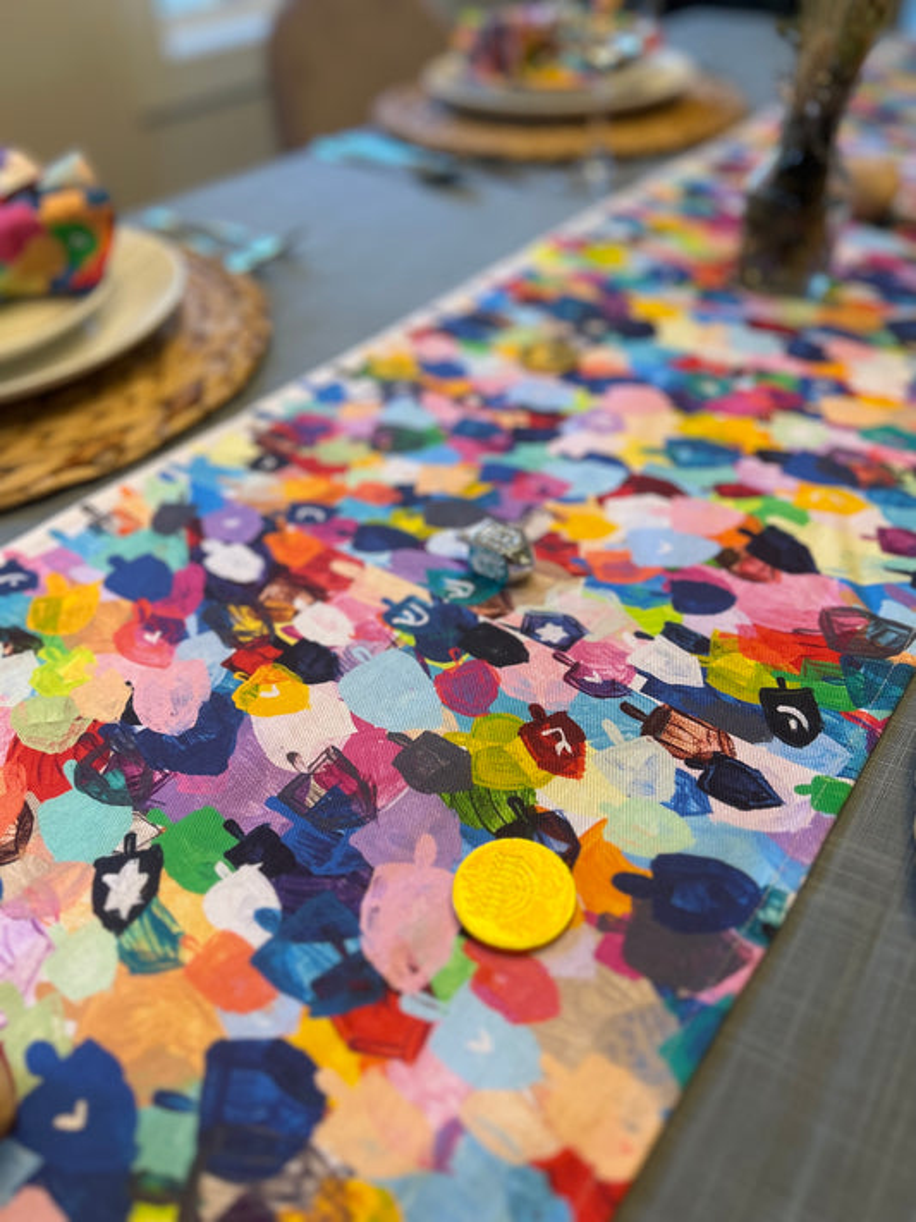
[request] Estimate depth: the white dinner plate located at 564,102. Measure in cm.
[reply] Estimated at 122.5cm.
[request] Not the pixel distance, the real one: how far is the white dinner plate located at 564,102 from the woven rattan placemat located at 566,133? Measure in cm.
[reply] Just about 2.9cm.
